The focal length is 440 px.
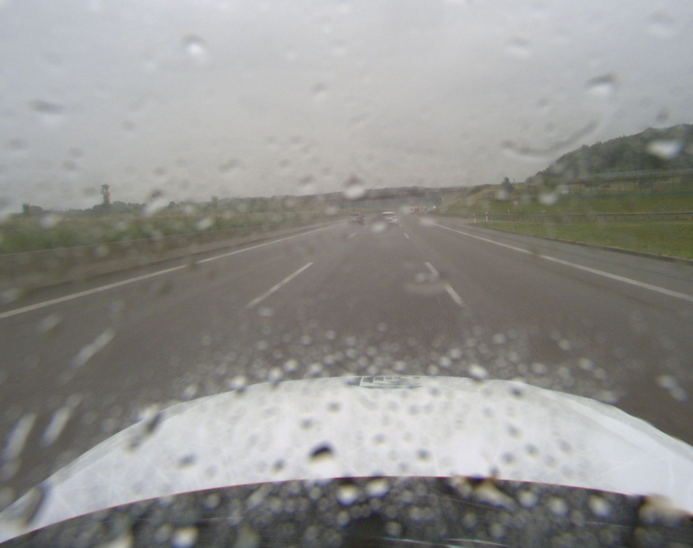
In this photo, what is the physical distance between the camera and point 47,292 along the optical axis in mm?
9443

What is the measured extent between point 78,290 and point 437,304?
750 cm

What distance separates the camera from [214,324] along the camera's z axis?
6.32m

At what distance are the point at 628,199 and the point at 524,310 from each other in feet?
140

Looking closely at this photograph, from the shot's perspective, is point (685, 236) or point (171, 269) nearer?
point (171, 269)

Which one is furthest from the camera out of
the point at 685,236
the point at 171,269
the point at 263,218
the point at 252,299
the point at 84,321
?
the point at 263,218

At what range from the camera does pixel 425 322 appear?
5.98m

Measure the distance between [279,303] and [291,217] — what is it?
96.5 ft

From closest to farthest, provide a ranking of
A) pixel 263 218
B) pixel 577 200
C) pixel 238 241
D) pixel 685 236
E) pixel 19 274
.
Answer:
pixel 19 274 < pixel 685 236 < pixel 238 241 < pixel 263 218 < pixel 577 200

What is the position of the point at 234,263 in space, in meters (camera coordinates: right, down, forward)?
(-3.37, -0.38, 13.81)

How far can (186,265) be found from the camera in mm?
13563

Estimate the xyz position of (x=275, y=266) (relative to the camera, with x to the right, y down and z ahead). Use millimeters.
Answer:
(-1990, -263, 12915)

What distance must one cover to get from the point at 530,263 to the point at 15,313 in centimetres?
1138

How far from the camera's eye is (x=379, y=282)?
9504mm

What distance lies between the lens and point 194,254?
54.5ft

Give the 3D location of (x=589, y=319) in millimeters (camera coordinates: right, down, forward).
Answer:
(3360, 608, 5967)

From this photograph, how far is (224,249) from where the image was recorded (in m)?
19.1

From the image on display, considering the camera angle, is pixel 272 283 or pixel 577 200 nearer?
pixel 272 283

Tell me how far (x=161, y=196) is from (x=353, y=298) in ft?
199

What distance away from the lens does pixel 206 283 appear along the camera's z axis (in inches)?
394

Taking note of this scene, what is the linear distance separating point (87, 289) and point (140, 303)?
8.34 feet

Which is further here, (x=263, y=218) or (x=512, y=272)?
(x=263, y=218)

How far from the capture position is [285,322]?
20.9 feet
